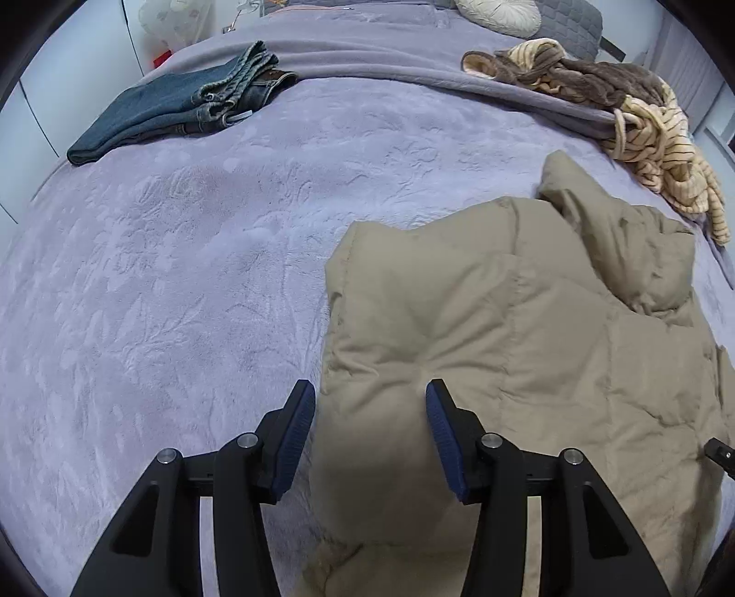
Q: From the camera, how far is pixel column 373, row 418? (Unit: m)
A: 0.121 m
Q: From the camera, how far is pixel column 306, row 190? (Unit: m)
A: 0.203 m
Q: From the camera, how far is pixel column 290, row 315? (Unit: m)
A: 0.161 m
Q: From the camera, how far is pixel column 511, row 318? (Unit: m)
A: 0.140 m
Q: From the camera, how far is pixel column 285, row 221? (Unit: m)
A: 0.188 m
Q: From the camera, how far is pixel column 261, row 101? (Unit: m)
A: 0.278 m
